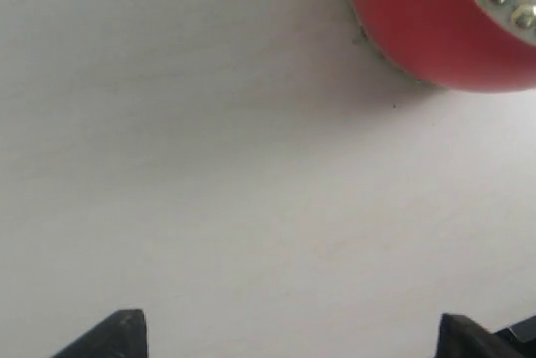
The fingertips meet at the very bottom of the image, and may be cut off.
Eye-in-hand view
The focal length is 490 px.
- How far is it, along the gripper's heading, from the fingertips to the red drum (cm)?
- Close to 9.6 cm.
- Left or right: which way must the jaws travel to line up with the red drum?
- I'd say right.
